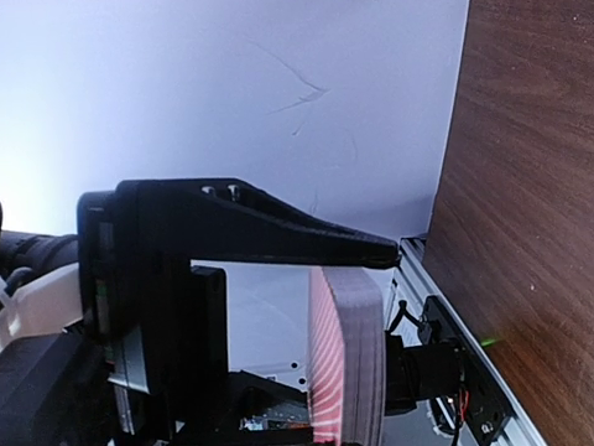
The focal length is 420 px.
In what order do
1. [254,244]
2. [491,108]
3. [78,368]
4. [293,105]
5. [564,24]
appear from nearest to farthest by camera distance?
1. [78,368]
2. [254,244]
3. [564,24]
4. [491,108]
5. [293,105]

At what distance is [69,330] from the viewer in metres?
0.129

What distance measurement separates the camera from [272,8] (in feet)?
1.422

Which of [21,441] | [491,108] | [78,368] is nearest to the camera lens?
[21,441]

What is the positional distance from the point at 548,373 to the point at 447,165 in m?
0.269

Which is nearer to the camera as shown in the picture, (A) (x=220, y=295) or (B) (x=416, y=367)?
(A) (x=220, y=295)

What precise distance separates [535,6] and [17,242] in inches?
16.12

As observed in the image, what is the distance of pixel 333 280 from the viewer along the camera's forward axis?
0.110 metres

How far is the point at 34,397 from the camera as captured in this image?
65 mm

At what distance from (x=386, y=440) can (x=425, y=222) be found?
0.389m

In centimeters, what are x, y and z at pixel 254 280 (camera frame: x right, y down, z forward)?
(-6.2, 8.3, 60.1)

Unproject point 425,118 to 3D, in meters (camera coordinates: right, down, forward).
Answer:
(0.163, -0.135, 0.511)

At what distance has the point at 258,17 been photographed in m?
0.438

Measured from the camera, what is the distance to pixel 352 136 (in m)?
0.521

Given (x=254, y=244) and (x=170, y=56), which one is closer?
(x=254, y=244)

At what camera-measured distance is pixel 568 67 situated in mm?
266

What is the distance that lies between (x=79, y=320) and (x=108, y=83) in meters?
0.409

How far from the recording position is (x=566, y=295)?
28.1cm

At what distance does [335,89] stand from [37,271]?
1.363 feet

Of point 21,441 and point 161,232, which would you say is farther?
point 161,232

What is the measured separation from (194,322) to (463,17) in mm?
437

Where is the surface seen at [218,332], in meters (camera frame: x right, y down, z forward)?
(-0.035, 0.048, 0.180)

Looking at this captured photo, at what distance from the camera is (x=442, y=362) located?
16.18 inches
